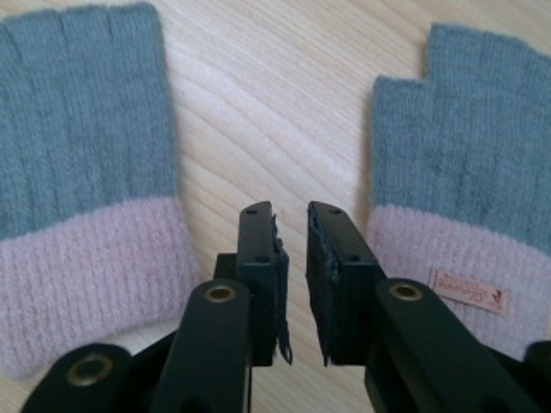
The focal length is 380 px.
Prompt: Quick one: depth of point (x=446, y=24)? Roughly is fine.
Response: 7 in

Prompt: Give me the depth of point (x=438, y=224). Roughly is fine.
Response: 7 in

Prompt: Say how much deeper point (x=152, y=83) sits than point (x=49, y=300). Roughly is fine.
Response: 1 in

